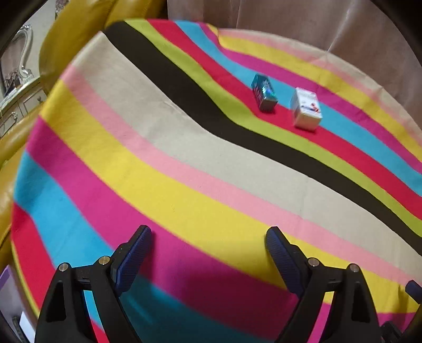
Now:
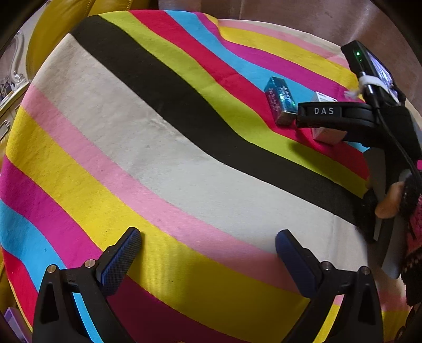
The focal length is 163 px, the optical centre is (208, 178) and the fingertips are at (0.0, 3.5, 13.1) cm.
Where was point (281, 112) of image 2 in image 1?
[262, 100]
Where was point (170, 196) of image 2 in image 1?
[178, 155]
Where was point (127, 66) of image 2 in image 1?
[147, 63]
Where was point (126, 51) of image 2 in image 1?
[147, 52]
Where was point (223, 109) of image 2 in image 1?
[218, 99]
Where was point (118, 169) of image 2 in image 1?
[137, 135]
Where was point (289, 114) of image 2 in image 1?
[268, 101]
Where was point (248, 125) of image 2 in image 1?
[237, 111]
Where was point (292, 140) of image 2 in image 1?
[273, 125]
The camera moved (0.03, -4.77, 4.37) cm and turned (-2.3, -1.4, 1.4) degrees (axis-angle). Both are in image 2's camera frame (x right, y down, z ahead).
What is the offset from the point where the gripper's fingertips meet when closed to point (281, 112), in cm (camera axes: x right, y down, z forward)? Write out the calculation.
In image 1: (262, 100)
Lens distortion: too large to triangulate
Depth by eye ≈ 17.7 cm
Right of the camera ≈ 9.2 cm
Down from the camera ≈ -8.2 cm
Offset = (right, down, depth) − fingertips = (9.2, -8.2, 17.7) − (0.0, 3.5, 13.1) = (9.2, -11.7, 4.6) cm
Would the fingertips close on that exact spot? no
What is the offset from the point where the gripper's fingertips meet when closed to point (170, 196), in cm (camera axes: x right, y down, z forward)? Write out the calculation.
In image 1: (178, 155)
Lens distortion: small
Corrected for the turn = (178, 155) rotated by (2.3, 1.4, -1.4) degrees = (181, 149)
Parallax in y = 149 − 196 = -47 px
Pixels from centre = 149 − 178 = -29 px
Depth = (focal length × move down − pixels from centre × move ahead) ÷ parallax = (163 × (-4.77) − (-29) × 4.37) ÷ (-47) = (-777.51 − (-126.73)) ÷ (-47) = -650.78 ÷ (-47) = 13.8 cm
Right of the camera = (x − centre x) × depth ÷ focal length = (170 − 208) × 13.8 ÷ 163 = -3.2 cm
Down from the camera = (y − centre y) × depth ÷ focal length = (196 − 178) × 13.8 ÷ 163 = 1.5 cm
Offset = (right, down, depth) − fingertips = (-3.2, 1.5, 13.8) − (0.0, 3.5, 13.1) = (-3.2, -2.0, 0.7) cm
Would the fingertips close on that exact spot? maybe
